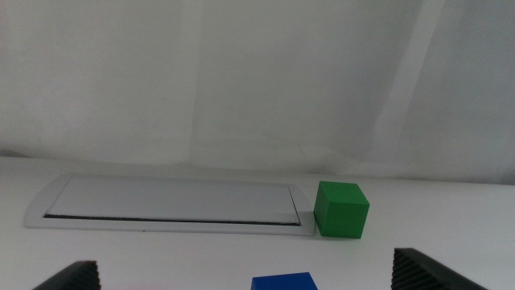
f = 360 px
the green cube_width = 6.4 centimetres
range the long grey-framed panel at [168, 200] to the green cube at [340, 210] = 21.4 centimetres
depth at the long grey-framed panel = 46.4 centimetres
